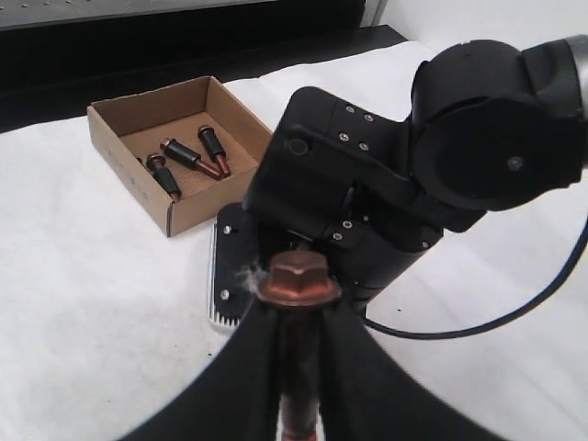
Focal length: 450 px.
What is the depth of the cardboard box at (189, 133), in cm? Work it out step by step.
True span ≈ 16.2 cm
Edge pixels: (124, 184), (236, 98)
Span in the image = √((236 − 124)² + (184 − 98)²) = 141 px
Depth = focal length × true span / span in the image = 450 × 16.2 / 141 = 51.7 cm
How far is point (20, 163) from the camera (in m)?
0.456
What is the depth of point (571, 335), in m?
0.452
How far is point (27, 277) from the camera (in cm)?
37.6
